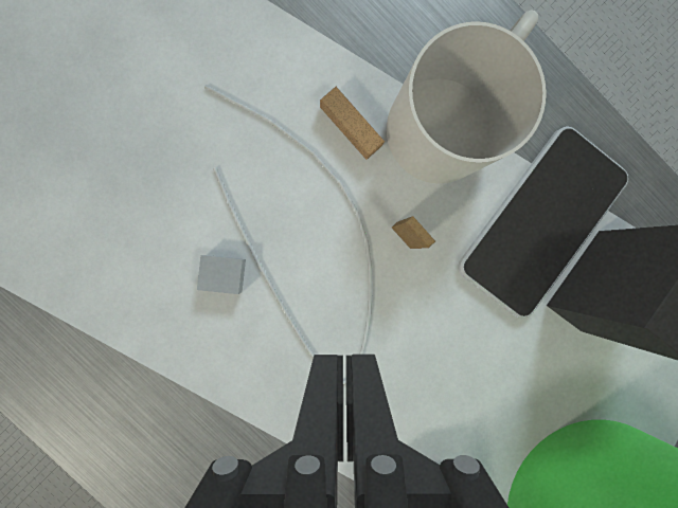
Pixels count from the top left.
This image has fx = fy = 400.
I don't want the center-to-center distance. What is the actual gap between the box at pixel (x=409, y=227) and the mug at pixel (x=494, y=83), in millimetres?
approx. 37 mm
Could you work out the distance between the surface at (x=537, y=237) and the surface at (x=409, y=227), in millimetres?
approx. 119 mm
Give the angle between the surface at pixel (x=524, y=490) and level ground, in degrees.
approx. 87 degrees
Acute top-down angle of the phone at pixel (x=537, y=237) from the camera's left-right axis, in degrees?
approx. 53 degrees
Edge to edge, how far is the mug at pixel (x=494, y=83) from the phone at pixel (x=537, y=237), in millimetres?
approx. 33 mm
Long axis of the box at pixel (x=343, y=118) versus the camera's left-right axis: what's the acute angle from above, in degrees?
approx. 48 degrees
